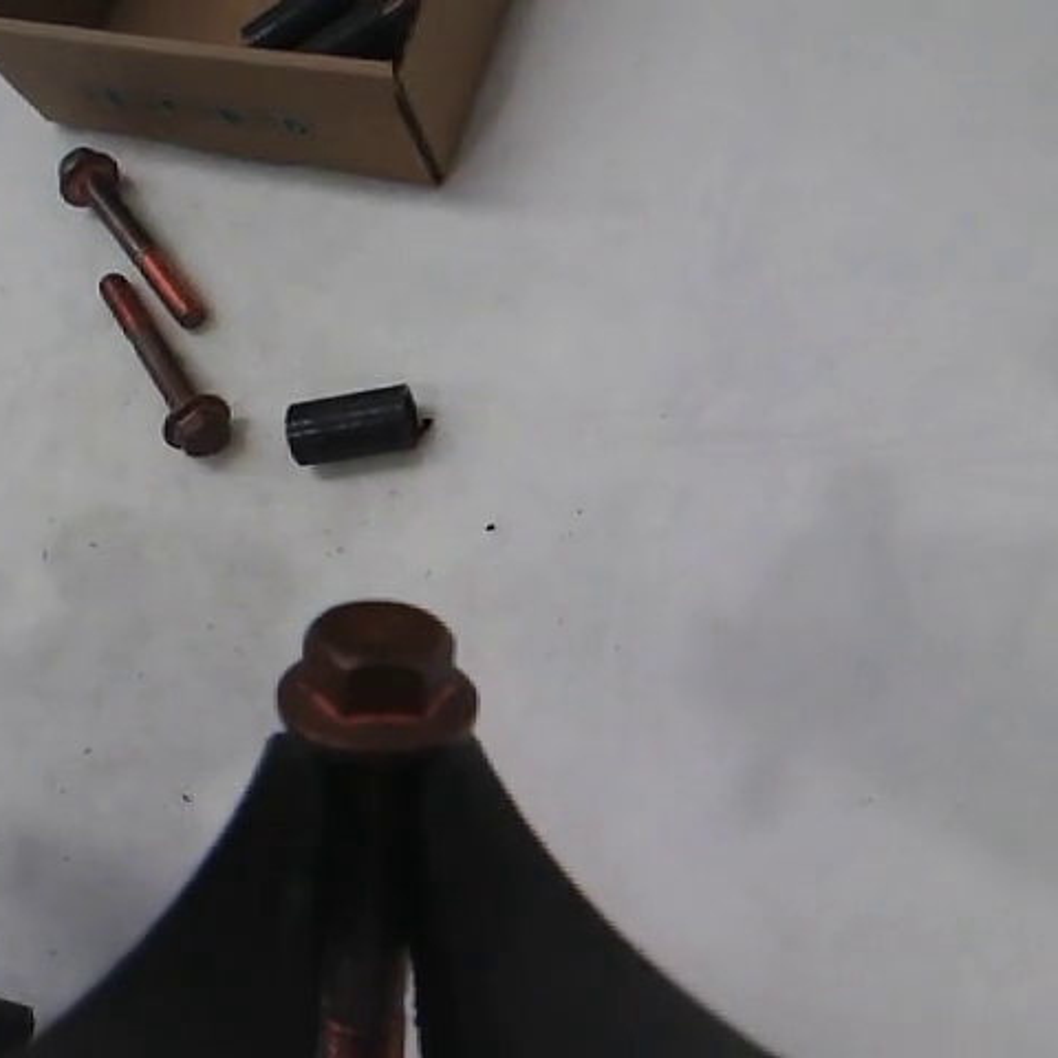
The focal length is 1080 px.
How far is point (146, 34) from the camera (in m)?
0.374
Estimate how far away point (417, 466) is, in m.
0.301
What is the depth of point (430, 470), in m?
0.300
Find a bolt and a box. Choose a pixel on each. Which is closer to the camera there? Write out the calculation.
Bolt: at (89, 177), depth ≈ 35.1 cm
Box: at (139, 67), depth ≈ 31.1 cm
Depths: 31.1 < 35.1
Answer: box
